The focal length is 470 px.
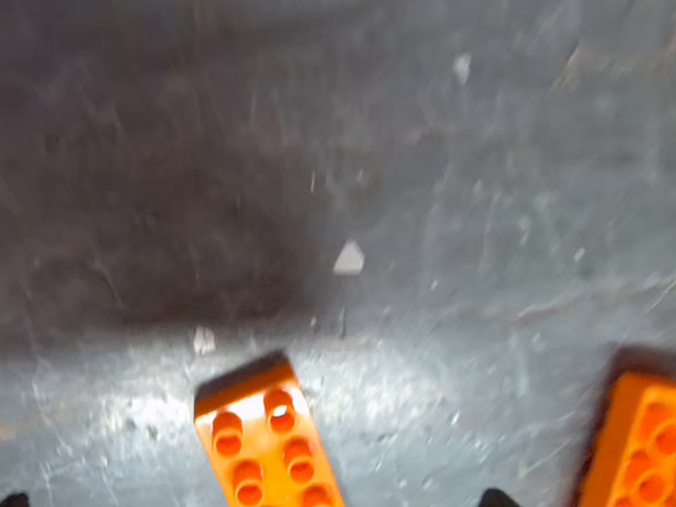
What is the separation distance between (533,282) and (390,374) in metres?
0.052

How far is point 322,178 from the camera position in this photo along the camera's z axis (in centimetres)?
13.7

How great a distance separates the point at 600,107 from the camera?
0.511ft

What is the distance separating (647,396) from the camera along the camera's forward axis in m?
0.164

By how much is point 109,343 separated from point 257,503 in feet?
0.201

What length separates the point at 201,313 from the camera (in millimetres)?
134

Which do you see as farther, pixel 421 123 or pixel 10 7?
pixel 421 123

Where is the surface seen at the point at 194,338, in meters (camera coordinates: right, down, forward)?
(-0.043, 0.023, 0.135)

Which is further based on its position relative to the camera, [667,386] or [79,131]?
[667,386]

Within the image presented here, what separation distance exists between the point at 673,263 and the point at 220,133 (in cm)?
14.9

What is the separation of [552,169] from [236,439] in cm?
12.0

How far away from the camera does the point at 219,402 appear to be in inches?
5.34

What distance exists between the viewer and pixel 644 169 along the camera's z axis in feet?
0.538

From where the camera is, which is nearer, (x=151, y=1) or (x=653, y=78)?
(x=151, y=1)

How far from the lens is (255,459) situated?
0.453ft

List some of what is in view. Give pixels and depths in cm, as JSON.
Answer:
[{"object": "stud-up plate", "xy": [278, 477], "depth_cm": 14.1}, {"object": "underside-up plate", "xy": [651, 477], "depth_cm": 17.6}]

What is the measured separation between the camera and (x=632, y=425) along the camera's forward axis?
0.165 m

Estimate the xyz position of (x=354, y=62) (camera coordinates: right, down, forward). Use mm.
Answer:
(3, -49, 133)
